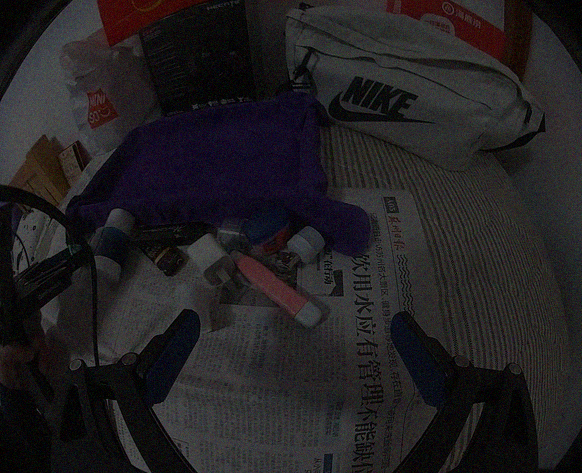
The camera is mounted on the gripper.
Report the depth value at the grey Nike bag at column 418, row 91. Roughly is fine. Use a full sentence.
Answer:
The grey Nike bag at column 418, row 91 sits 18 cm from the camera.
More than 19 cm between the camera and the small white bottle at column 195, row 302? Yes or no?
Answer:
No.
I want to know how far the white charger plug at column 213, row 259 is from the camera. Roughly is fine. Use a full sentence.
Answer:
Looking through the camera, the white charger plug at column 213, row 259 is about 16 cm away.
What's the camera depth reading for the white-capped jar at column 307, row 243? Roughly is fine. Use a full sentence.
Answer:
Judging by eye, the white-capped jar at column 307, row 243 is 17 cm from the camera.
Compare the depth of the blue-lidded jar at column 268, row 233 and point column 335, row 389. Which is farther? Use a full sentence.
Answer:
Comparing the blue-lidded jar at column 268, row 233 with point column 335, row 389, the object at greater depth is the blue-lidded jar at column 268, row 233.
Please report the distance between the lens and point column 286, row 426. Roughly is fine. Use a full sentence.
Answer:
Looking through the camera, point column 286, row 426 is about 11 cm away.
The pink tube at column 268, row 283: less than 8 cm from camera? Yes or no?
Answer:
No.
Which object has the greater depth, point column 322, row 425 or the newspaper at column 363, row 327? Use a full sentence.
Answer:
In this photo, of point column 322, row 425 and the newspaper at column 363, row 327, the more distant one is the newspaper at column 363, row 327.
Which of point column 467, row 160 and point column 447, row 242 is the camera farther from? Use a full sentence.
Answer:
Comparing how far point column 467, row 160 and point column 447, row 242 are from the camera, the farther is point column 467, row 160.
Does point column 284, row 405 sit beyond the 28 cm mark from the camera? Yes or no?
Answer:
No.
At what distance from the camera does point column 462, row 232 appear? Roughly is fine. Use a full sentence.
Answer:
Point column 462, row 232 is at a depth of 19 cm.
